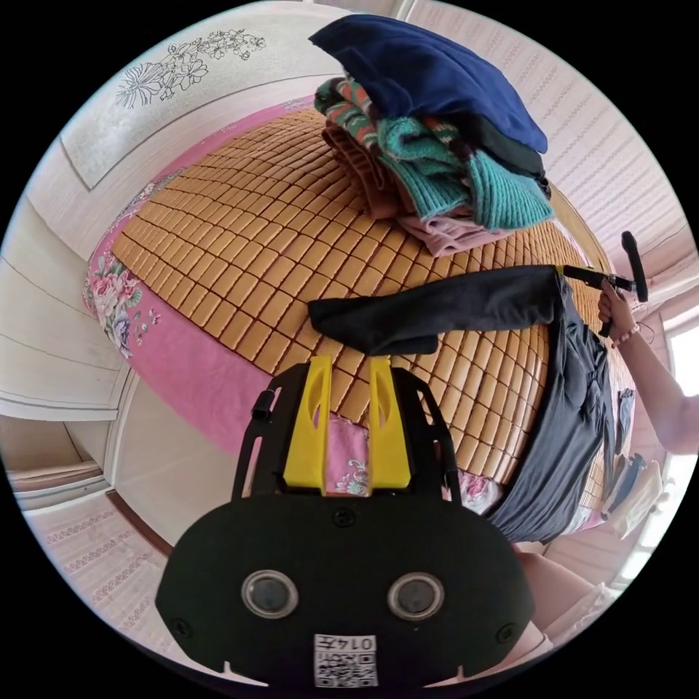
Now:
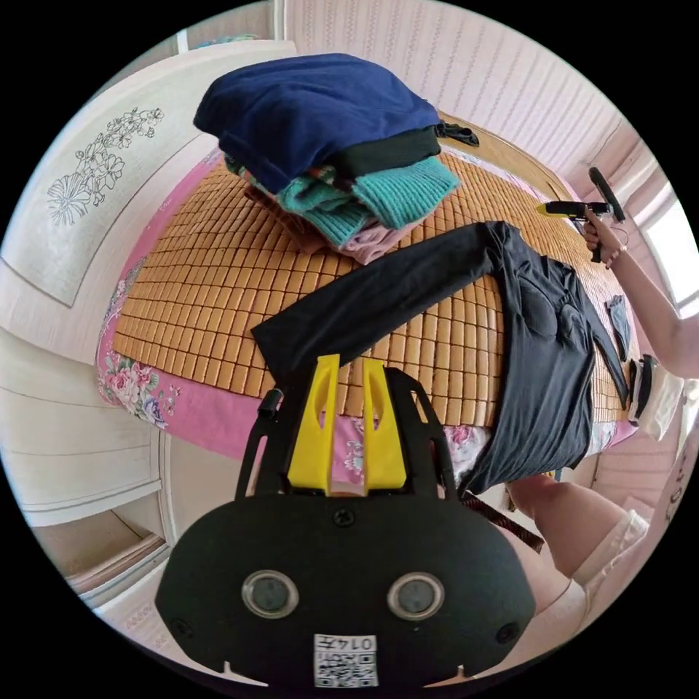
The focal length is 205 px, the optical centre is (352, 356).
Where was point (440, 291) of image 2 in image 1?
[502, 319]
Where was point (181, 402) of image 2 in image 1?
[155, 333]
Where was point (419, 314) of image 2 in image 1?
[476, 335]
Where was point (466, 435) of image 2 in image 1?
[480, 488]
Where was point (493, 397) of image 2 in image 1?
[517, 453]
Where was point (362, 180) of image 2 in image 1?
[482, 156]
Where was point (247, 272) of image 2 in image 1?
[293, 211]
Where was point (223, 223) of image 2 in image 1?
[284, 158]
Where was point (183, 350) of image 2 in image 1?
[181, 271]
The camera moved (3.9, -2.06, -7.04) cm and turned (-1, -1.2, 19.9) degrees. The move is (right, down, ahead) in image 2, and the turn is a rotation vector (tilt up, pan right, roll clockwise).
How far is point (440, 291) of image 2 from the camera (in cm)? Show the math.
Match in image 1: (502, 319)
Lens distortion: too large to triangulate
Depth ≈ 29.6 cm
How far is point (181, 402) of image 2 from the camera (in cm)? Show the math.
Match in image 1: (155, 333)
Lens distortion: too large to triangulate
Depth ≈ 25.1 cm
